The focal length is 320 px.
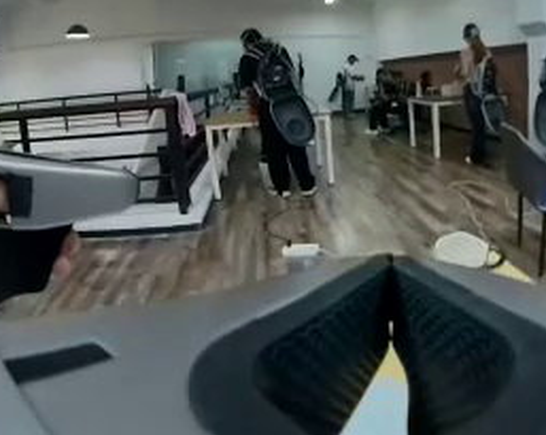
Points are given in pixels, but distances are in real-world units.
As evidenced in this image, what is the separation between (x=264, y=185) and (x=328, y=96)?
3222 mm

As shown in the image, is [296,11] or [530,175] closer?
[530,175]

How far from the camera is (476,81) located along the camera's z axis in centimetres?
275.7

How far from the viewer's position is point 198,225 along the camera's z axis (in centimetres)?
289.1

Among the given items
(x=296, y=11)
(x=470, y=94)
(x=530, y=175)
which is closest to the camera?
(x=530, y=175)

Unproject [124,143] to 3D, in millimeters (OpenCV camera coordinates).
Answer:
(-1523, -653, 3324)

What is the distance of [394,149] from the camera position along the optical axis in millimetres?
4283

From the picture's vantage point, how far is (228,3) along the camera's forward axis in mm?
5564

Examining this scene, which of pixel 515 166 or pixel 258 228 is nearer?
pixel 515 166

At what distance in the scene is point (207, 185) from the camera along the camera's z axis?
3.52 meters

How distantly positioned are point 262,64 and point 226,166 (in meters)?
1.94

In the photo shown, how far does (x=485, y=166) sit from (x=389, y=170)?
1.11 meters

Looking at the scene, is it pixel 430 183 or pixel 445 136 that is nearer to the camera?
pixel 430 183

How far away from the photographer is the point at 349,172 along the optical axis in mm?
3662

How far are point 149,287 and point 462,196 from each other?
2480 mm

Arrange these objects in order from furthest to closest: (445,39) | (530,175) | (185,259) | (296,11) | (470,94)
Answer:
(296,11), (445,39), (470,94), (185,259), (530,175)

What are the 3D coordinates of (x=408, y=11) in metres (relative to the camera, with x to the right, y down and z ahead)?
(2.374, -3.808, 4.756)

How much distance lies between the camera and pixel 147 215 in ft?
9.84

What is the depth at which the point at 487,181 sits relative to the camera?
8.826 ft

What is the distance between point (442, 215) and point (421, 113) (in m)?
3.90

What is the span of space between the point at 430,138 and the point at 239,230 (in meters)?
3.43

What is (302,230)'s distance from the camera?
258.7 centimetres

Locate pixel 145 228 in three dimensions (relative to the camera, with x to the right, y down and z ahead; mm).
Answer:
(-1048, 119, 2865)
